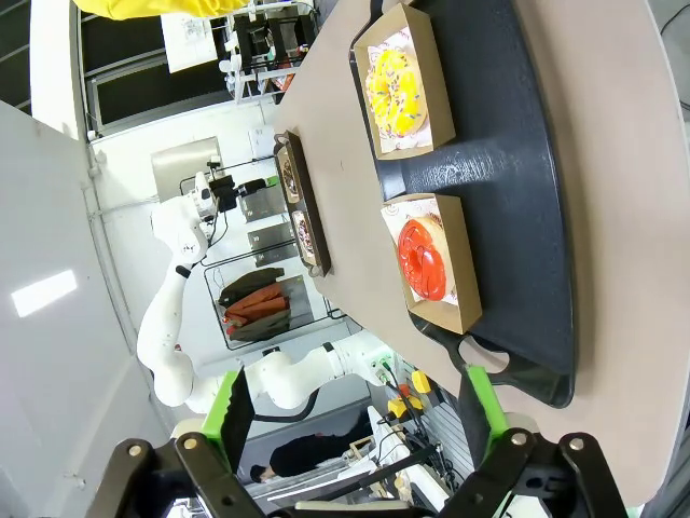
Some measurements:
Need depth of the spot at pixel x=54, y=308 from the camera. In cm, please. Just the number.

236.6

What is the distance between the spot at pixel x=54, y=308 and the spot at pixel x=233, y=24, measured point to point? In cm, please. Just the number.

256.4

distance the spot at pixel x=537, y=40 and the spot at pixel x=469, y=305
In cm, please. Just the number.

25.3

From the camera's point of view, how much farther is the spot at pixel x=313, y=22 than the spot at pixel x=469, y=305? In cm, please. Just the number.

233.9

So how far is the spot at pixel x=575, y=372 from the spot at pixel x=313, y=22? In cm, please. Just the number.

323.6

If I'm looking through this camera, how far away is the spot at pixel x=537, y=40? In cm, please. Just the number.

22.0

